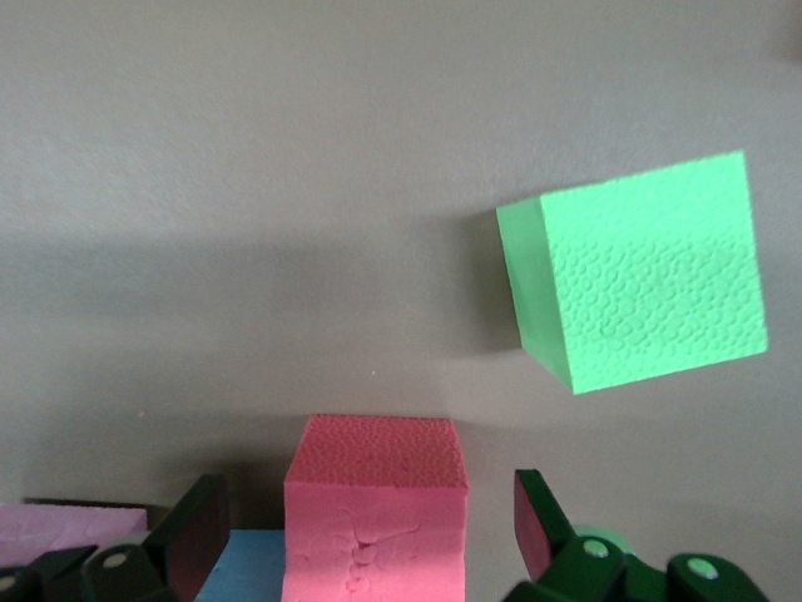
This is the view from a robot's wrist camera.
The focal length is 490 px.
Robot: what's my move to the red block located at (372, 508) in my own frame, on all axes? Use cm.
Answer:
right: 0.1 centimetres, down: 0.0 centimetres, back: 1.8 centimetres
